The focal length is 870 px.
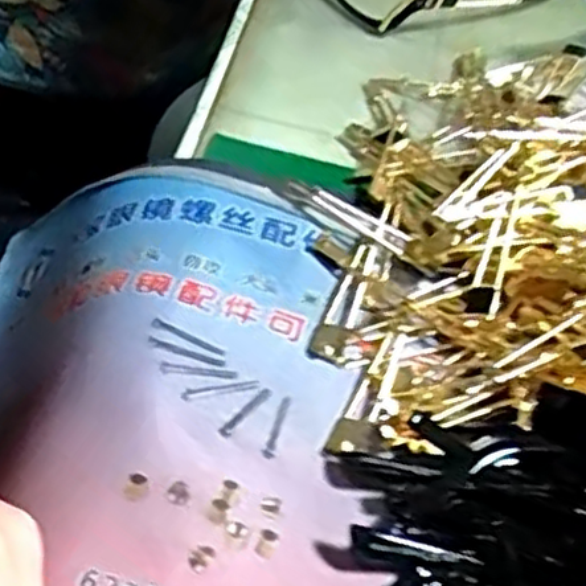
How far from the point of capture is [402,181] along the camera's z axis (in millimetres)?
363

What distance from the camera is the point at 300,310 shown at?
1.022ft

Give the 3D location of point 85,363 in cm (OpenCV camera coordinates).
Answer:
(-6.9, 2.3, 28.1)

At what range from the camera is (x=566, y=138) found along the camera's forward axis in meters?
0.354

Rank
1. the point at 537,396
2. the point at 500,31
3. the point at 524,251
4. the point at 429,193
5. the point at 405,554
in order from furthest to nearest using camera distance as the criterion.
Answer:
the point at 500,31 > the point at 429,193 > the point at 524,251 > the point at 537,396 > the point at 405,554

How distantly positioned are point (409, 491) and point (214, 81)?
0.215 m

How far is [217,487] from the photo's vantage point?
25.6 cm

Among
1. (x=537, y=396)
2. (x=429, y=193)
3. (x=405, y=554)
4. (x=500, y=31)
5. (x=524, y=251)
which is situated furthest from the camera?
(x=500, y=31)

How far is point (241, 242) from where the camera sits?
12.88 inches

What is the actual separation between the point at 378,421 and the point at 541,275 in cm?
8.1

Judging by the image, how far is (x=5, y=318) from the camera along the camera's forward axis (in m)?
0.370

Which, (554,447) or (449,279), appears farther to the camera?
(449,279)

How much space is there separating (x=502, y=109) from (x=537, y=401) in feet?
0.523

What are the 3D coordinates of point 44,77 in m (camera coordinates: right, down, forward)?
(-0.304, -0.262, 1.047)

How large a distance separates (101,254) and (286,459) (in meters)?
0.110

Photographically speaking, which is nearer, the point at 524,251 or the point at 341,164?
the point at 524,251

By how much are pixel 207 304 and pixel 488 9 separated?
243 millimetres

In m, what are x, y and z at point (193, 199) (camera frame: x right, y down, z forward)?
(-0.039, -0.036, 0.334)

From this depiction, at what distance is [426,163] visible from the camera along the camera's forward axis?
0.364 meters

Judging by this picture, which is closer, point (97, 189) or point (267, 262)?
point (267, 262)

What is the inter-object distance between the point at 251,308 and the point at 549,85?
199mm

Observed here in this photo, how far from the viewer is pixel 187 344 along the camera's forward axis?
0.284m

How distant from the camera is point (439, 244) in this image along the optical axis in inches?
12.86
